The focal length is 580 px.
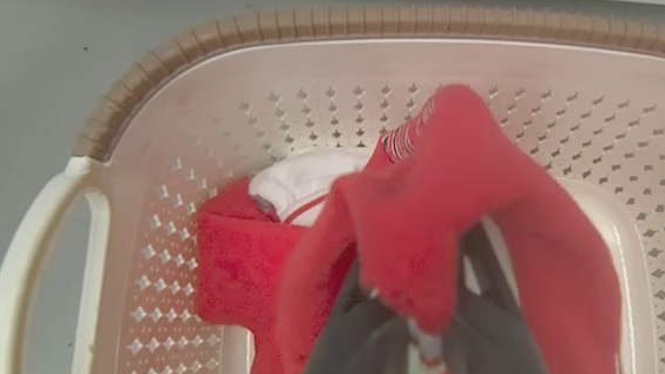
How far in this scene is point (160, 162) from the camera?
266mm

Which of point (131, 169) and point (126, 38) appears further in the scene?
point (126, 38)

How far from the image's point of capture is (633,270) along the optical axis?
0.337 m

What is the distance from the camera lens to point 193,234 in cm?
31.4

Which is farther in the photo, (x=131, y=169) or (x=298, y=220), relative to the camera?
(x=298, y=220)

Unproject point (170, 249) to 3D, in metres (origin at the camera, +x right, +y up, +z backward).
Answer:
(-0.075, -0.030, -0.291)

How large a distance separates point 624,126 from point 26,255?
0.258m

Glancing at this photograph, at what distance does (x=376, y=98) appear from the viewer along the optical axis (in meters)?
0.281

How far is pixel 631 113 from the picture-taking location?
10.29 inches

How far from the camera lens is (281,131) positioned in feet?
0.999

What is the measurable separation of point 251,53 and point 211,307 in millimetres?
136

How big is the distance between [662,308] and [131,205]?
28.4 cm

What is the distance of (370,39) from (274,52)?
0.130 ft

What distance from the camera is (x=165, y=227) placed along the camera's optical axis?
0.285 metres

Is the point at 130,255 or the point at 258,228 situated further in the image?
the point at 258,228

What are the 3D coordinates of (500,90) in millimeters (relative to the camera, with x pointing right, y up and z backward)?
(78, 45, -264)

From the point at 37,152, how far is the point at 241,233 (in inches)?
6.94

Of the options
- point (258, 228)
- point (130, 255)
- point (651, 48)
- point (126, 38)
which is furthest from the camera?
point (126, 38)

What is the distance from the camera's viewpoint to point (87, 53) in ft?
1.345

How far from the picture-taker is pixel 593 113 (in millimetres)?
270

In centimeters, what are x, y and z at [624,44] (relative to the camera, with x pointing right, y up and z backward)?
(12.0, 5.9, -22.4)

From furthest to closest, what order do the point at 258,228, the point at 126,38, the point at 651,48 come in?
the point at 126,38, the point at 258,228, the point at 651,48

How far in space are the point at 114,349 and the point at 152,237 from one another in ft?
0.164
